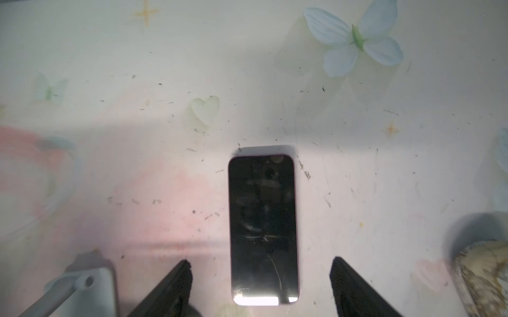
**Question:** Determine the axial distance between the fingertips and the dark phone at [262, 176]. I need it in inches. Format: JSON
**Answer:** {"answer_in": 4.1}

